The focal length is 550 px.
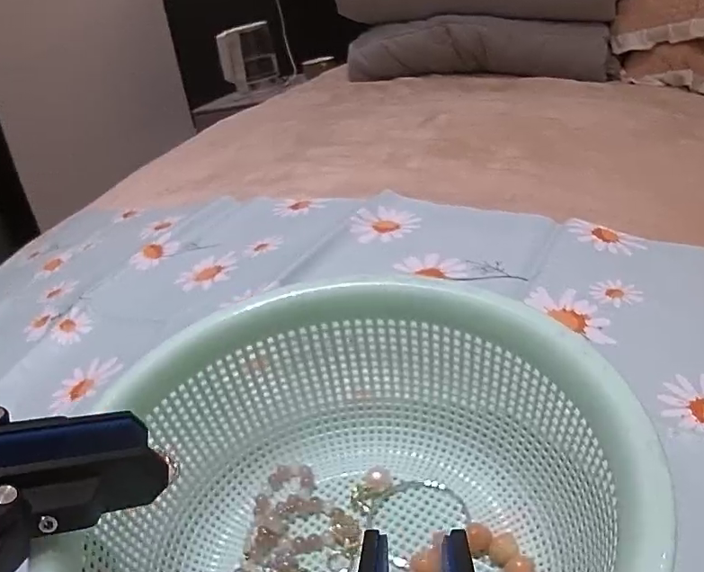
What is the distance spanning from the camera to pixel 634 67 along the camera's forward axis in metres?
1.011

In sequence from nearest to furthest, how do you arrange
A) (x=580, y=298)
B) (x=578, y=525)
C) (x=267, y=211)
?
1. (x=578, y=525)
2. (x=580, y=298)
3. (x=267, y=211)

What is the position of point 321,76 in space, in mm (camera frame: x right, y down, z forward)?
(-84, -536, 1339)

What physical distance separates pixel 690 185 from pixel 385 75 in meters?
0.856

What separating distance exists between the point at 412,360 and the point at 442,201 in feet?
0.945

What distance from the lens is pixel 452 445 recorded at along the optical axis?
24.3 cm

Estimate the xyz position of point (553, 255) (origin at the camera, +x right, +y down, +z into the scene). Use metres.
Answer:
(0.145, -0.026, 0.386)

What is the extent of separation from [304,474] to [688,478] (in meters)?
0.178

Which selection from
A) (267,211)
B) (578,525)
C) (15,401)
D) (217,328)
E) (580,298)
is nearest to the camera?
(578,525)

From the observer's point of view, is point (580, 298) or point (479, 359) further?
point (580, 298)

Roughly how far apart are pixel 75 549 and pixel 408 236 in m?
0.343

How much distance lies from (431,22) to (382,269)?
3.111 feet

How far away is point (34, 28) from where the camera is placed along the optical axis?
60.19 inches

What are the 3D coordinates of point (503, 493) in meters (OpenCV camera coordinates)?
(0.064, 0.087, 0.217)

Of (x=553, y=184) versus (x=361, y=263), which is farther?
(x=553, y=184)

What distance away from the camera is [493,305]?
0.213m

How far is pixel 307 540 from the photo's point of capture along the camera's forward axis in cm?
21.2

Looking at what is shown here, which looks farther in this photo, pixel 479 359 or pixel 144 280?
pixel 144 280

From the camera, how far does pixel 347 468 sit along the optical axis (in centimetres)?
24.8

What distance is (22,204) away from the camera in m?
1.613

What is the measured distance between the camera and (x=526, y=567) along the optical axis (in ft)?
0.591

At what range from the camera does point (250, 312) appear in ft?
0.772

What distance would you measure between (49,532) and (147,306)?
0.338 meters
